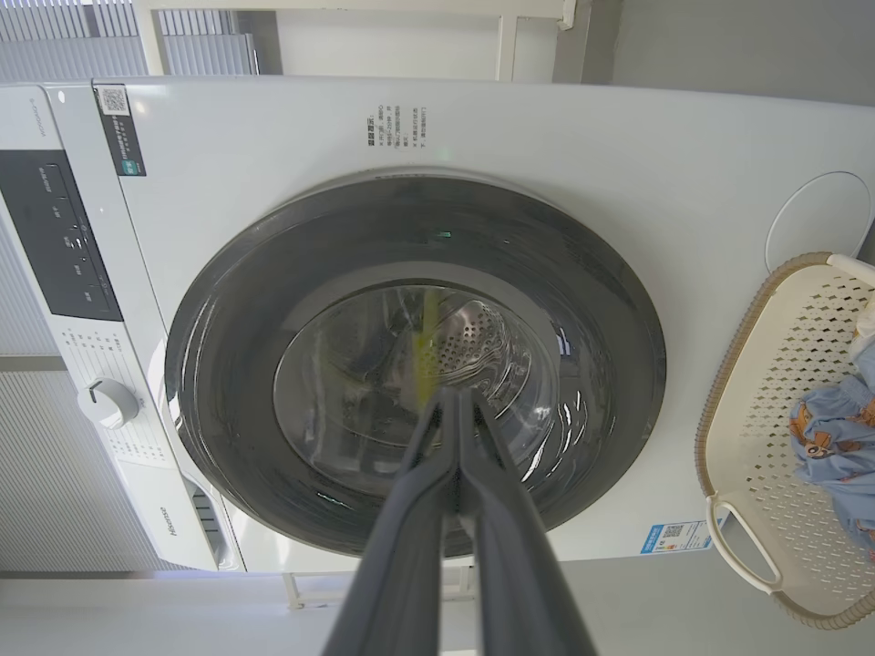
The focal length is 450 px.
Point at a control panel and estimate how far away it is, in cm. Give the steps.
Pixel: (54, 237)
Edge pixels: (24, 149), (83, 318)
Apparent size = √((83 - 24)² + (318 - 149)²) = 179 px
Actual size ≈ 14.7 cm
Depth = focal length × actual size / apparent size = 450 × 14.7 / 179 = 37.0 cm
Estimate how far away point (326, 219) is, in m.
0.32
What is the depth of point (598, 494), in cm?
51.3
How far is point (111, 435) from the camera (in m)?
0.48
